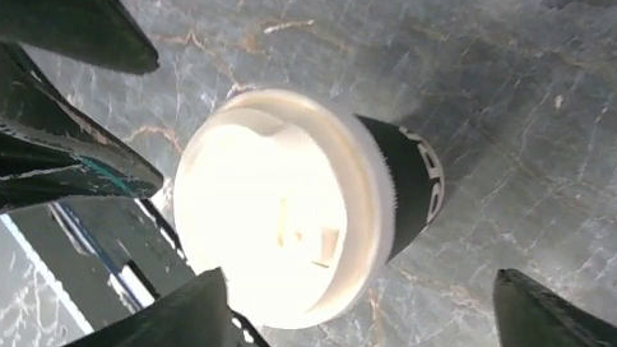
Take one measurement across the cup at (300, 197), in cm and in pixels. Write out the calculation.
True size ≈ 8.1 cm
Edge pixels: (214, 114), (378, 272)
Apparent size = √((378 − 214)² + (272 − 114)²) = 228 px
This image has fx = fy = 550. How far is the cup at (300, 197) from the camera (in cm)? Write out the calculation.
Distance = focal length × true size ÷ apparent size = 550 × 8.1 ÷ 228 = 19.5 cm
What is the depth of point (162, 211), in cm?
38.0
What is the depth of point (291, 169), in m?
0.183
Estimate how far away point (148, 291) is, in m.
0.398
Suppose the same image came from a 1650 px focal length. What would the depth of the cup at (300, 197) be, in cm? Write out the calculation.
Distance = focal length × true size ÷ apparent size = 1650 × 8.1 ÷ 228 = 58.6 cm
